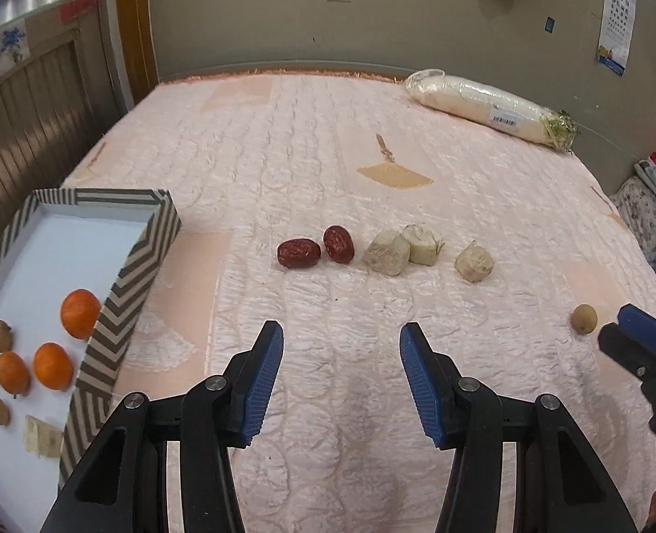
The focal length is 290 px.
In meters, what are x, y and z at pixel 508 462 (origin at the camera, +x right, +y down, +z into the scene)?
(0.107, 0.119, 0.117)

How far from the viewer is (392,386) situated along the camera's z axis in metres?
0.149

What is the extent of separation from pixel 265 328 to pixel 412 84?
1.387 feet

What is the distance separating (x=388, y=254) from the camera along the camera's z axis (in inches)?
7.21

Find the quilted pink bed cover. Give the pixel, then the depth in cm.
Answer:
[344, 176], 25.8 cm

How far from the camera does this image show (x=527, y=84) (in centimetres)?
53.5

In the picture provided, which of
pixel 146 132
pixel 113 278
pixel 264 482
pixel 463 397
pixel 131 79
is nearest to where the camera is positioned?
pixel 463 397

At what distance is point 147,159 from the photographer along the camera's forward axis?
0.882 ft

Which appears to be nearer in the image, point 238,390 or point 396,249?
point 238,390

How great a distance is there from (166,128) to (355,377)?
0.381m

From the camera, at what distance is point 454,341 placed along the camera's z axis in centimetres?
16.6

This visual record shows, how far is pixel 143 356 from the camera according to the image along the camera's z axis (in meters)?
0.146

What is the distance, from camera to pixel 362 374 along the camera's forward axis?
153 mm

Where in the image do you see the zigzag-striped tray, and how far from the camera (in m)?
(129, 293), 0.149 m

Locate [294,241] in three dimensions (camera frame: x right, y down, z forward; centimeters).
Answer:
(-2.3, -1.7, 19.0)

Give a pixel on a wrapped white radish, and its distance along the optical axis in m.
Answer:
(489, 108), 0.335 m

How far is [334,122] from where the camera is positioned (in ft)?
1.069

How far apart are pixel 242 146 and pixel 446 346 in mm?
272

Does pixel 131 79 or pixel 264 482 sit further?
pixel 131 79

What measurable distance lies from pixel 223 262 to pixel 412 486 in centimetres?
18.4
